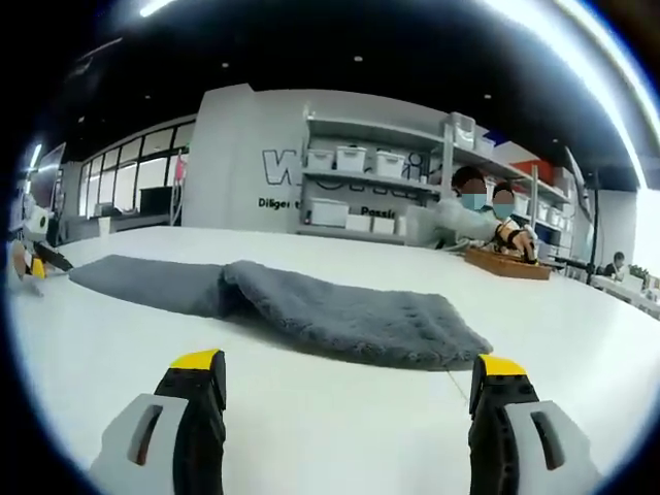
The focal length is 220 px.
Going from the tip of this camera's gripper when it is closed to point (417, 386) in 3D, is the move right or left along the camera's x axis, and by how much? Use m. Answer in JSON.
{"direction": "right", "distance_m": 0.047}

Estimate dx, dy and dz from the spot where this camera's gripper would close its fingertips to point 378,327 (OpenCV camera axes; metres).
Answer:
(0.027, 0.017, 0.091)

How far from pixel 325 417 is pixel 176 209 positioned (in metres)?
3.177

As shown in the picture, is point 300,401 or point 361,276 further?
point 361,276

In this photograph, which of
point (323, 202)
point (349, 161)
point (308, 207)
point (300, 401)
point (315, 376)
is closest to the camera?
point (300, 401)

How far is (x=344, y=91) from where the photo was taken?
230.3 cm

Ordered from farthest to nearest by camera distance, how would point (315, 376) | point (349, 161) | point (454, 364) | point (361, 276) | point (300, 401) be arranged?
point (349, 161)
point (361, 276)
point (454, 364)
point (315, 376)
point (300, 401)

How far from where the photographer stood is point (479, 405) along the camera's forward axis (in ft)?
0.219

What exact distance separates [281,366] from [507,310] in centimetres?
37.4

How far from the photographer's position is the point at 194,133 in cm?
210.7

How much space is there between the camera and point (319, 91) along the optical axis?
2269 millimetres

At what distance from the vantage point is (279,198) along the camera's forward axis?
2.567 meters

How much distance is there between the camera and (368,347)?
17.8 cm

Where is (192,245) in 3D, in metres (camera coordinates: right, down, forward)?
(-0.450, -0.037, 0.544)

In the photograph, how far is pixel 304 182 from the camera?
2.507 meters

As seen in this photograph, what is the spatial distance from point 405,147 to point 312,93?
4.737 ft

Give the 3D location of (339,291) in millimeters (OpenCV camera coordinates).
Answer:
(-3, 46, 303)

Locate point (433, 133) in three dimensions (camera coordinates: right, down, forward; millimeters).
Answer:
(1252, -1712, 2453)

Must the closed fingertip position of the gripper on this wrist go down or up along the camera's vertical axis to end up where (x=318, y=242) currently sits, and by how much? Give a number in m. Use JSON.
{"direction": "up", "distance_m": 0.113}

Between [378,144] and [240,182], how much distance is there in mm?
1814

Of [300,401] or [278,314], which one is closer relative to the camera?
[300,401]

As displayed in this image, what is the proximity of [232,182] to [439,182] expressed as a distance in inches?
104.68

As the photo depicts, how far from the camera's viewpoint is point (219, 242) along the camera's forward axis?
62.3cm

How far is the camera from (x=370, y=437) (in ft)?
0.312

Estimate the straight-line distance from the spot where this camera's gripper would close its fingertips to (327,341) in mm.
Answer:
59

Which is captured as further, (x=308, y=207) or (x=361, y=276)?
(x=308, y=207)

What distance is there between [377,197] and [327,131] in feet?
3.321
